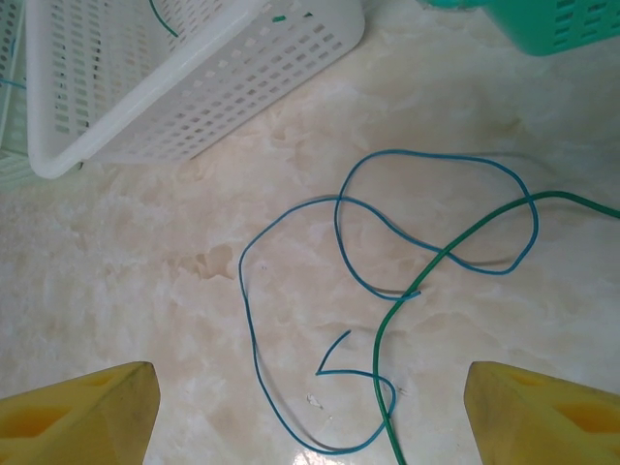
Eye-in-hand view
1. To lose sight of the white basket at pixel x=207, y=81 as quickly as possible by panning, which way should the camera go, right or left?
Right.
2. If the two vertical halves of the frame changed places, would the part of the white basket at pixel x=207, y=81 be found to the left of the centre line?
No.
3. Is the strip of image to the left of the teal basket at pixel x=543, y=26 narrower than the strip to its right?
No.
